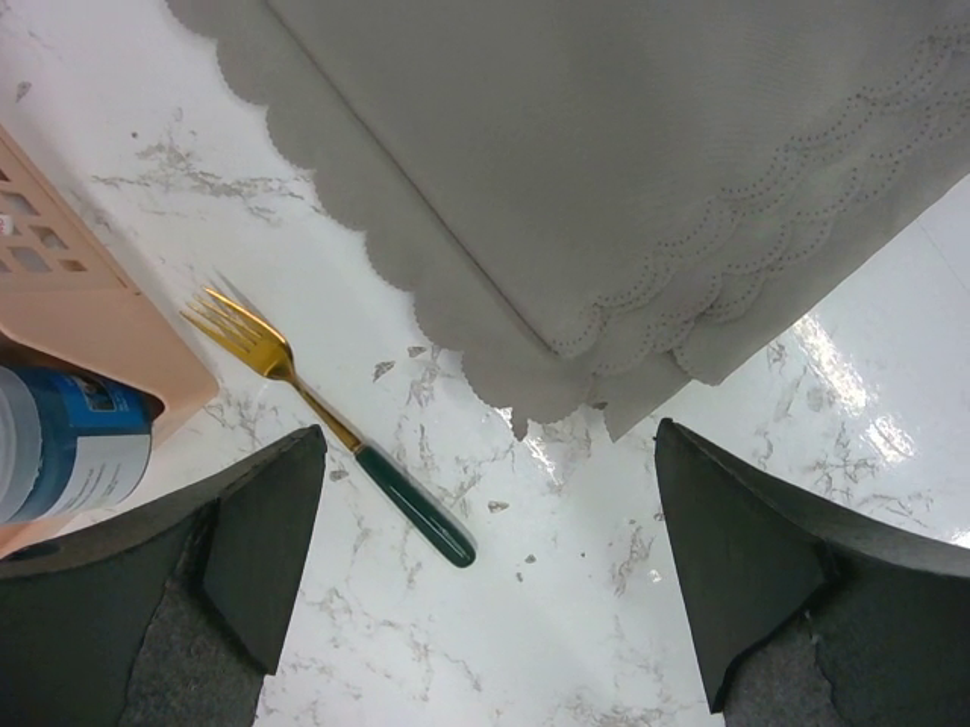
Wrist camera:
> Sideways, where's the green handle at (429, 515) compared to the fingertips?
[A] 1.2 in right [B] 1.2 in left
B
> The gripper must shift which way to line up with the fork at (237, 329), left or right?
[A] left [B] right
A
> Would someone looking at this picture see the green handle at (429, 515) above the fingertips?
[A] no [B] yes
A
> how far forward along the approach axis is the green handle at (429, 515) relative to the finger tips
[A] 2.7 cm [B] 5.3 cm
B
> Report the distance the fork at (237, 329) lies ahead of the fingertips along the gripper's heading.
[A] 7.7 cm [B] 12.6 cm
B
